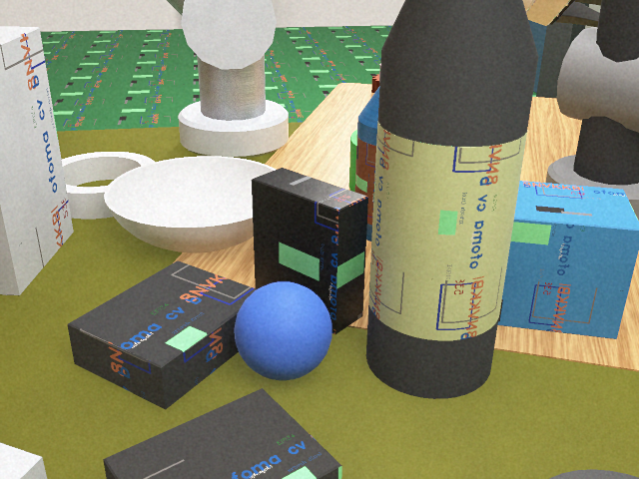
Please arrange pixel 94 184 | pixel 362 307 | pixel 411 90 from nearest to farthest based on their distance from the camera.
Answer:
pixel 411 90 → pixel 362 307 → pixel 94 184

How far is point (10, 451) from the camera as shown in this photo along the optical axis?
312 millimetres

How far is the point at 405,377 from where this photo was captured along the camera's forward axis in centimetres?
39.4

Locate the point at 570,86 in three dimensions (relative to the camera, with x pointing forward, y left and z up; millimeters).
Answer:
(576, -207, 126)

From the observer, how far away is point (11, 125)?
46.9cm

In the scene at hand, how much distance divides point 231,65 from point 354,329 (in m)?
0.352

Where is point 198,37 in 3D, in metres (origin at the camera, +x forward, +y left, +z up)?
(0.681, 0.118, 0.197)

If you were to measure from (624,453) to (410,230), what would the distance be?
0.160m

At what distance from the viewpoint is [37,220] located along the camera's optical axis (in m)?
0.512

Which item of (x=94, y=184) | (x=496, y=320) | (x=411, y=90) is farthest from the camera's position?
(x=94, y=184)

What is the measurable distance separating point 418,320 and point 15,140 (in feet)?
0.984

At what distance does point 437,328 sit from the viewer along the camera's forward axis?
37.4cm

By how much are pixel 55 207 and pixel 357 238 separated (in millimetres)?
254

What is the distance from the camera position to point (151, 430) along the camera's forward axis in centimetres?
37.2

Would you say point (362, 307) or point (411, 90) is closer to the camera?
point (411, 90)

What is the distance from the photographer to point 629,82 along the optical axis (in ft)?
1.778

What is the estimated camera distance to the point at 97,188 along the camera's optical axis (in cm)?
60.3

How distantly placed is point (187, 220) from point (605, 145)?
1.164ft

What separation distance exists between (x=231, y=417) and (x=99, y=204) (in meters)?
0.317

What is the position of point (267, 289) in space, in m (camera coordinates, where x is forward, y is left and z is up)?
(0.395, 0.030, -0.028)

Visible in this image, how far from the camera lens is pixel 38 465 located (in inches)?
12.12

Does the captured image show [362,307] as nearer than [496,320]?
No

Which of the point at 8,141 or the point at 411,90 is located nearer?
the point at 411,90
